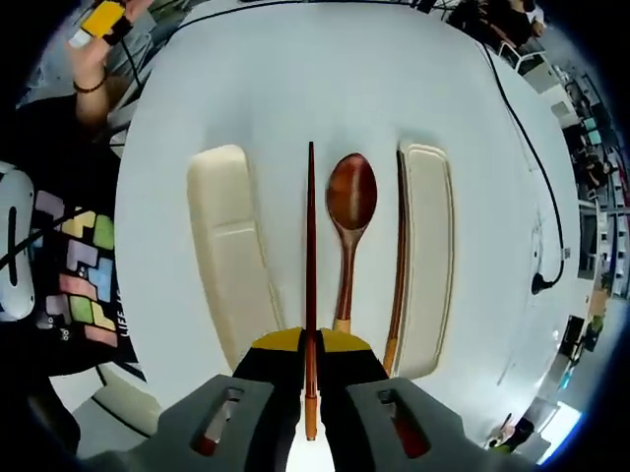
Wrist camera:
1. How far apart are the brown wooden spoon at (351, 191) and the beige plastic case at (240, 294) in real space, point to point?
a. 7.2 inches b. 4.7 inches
b
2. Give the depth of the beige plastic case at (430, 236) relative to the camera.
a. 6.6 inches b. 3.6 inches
a
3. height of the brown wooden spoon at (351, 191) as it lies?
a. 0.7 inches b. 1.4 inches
a
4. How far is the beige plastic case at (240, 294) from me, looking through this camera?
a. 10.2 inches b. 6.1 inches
b
